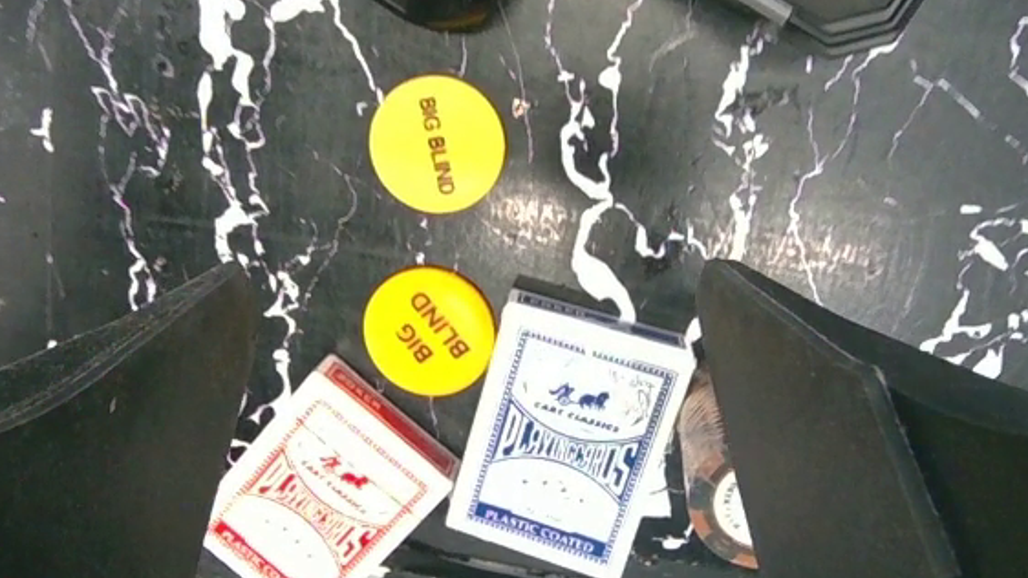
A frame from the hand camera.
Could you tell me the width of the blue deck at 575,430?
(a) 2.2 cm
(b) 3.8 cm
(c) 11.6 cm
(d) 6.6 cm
(d)
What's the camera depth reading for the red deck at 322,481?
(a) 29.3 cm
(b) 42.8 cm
(a)
